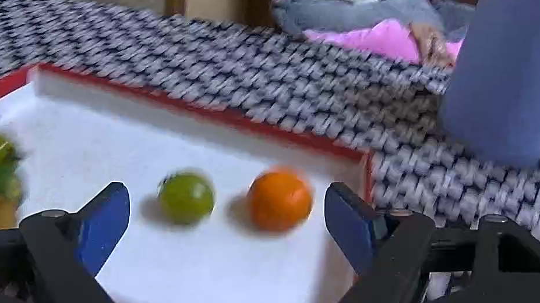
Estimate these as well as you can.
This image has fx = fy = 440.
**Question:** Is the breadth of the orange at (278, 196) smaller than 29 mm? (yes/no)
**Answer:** No

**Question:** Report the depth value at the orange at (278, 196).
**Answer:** 268 mm

